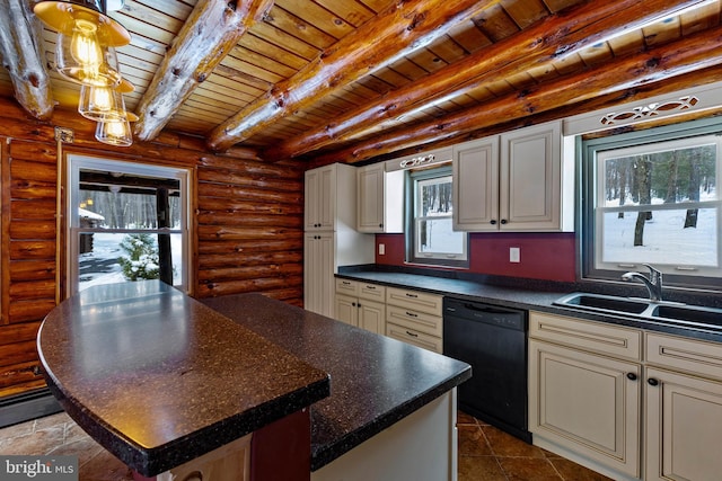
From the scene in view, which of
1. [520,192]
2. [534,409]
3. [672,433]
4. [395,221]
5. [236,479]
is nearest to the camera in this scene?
[236,479]

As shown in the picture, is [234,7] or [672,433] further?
[672,433]

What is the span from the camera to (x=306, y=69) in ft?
6.61

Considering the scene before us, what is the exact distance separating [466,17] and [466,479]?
2362mm

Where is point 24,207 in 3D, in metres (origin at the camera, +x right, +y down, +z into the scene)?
(-2.64, -0.26, 2.57)

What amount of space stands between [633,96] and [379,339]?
2.21 m

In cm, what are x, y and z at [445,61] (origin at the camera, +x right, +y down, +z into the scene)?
(51, -109, 200)

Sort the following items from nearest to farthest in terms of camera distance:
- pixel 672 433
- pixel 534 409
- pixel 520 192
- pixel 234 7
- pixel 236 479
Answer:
pixel 236 479 → pixel 234 7 → pixel 672 433 → pixel 534 409 → pixel 520 192

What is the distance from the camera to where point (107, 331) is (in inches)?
35.6

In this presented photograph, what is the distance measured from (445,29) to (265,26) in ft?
2.98

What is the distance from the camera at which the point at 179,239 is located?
338 centimetres

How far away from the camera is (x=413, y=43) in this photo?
1535mm

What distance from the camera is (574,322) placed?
6.33 feet

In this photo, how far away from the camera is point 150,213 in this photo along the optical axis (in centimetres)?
324

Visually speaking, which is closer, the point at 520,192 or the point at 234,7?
the point at 234,7

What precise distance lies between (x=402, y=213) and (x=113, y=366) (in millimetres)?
3225

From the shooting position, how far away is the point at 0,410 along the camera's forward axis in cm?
243

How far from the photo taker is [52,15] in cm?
92

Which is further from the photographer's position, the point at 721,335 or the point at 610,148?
the point at 610,148

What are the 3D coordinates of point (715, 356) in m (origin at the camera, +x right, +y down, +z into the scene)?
(1.65, 0.54, 1.52)

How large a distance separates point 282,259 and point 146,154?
1.77 m

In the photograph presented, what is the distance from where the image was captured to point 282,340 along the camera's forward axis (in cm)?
147

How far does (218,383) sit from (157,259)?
10.6 feet
